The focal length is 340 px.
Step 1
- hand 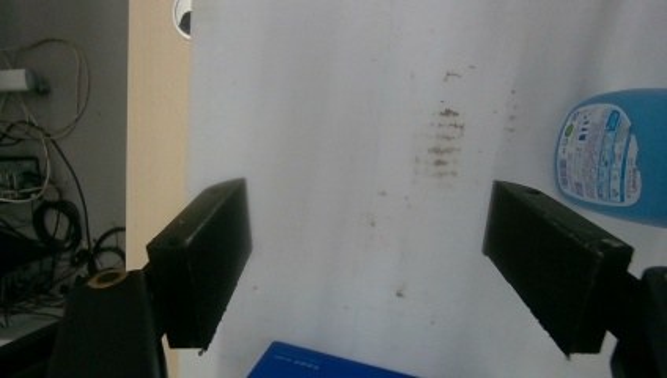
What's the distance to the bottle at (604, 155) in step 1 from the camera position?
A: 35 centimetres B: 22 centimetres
B
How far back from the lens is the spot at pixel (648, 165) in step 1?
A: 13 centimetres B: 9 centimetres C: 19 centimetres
C
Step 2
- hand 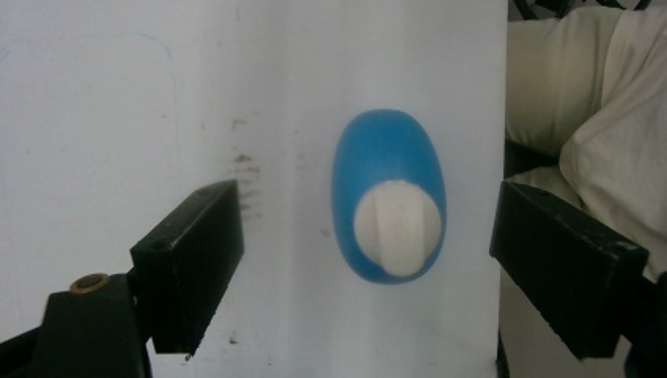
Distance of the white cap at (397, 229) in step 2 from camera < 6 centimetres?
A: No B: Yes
A
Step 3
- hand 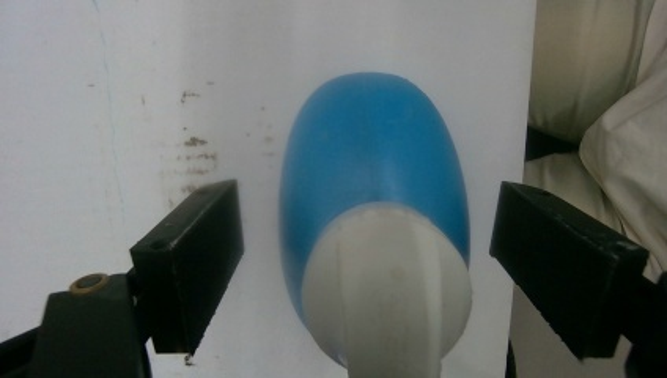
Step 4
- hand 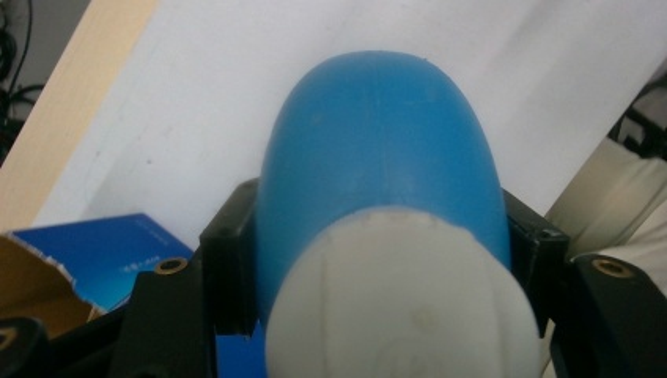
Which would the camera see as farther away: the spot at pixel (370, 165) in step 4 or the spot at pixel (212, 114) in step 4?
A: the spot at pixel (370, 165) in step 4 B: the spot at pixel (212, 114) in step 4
B
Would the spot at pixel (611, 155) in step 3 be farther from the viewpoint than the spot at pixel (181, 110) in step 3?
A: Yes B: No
A
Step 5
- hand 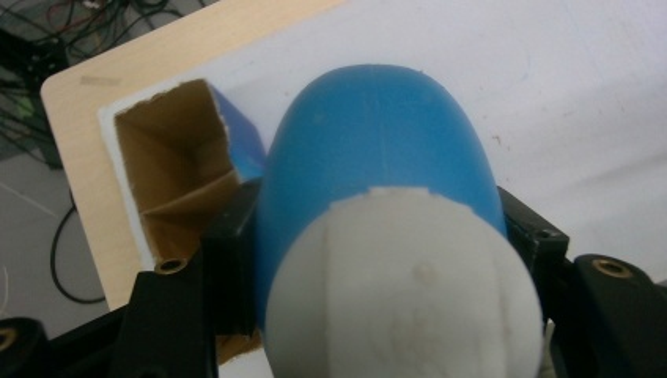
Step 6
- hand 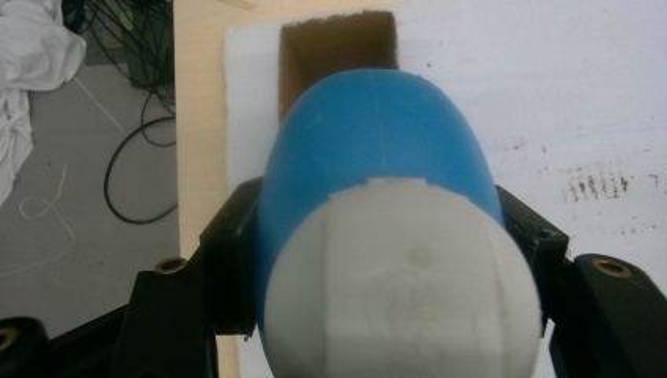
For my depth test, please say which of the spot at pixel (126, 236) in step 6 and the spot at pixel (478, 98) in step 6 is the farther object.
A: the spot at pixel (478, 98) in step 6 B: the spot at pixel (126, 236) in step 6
B
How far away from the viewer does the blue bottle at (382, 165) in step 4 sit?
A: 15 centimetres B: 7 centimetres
B
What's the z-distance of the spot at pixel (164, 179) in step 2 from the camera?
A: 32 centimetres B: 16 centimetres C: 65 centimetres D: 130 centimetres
A
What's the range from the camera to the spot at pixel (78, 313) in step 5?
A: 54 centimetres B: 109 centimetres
B
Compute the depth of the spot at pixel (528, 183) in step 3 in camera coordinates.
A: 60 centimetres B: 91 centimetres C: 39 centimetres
C
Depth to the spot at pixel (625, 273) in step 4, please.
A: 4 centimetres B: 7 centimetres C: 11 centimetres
B
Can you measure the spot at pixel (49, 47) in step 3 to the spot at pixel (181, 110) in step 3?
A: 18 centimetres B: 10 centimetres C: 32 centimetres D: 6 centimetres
B
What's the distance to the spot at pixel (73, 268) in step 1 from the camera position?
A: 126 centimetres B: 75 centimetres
A
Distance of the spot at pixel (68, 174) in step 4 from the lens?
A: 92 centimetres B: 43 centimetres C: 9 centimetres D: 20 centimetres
B
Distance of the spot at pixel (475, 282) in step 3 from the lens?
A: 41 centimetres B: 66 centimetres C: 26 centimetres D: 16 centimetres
C
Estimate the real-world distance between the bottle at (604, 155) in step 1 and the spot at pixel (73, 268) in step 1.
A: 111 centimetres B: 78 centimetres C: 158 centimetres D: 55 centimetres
C
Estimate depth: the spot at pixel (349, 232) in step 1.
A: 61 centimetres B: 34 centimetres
B
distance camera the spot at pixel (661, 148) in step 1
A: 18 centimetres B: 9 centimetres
A
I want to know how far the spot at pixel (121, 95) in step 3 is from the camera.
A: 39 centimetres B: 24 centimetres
B
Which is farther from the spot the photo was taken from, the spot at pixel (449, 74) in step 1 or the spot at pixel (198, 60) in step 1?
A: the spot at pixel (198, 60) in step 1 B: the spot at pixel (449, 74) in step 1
A
